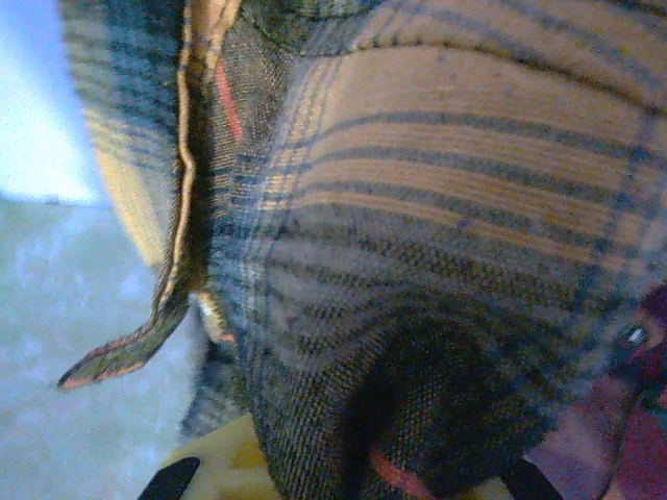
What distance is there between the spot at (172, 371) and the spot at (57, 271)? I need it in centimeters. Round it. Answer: 16 centimetres
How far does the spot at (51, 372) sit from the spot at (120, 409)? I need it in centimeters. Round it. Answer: 7 centimetres
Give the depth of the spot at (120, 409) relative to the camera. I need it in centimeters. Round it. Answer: 33 centimetres
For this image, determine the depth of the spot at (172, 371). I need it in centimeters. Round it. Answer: 35 centimetres
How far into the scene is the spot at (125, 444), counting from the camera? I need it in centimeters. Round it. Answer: 32 centimetres
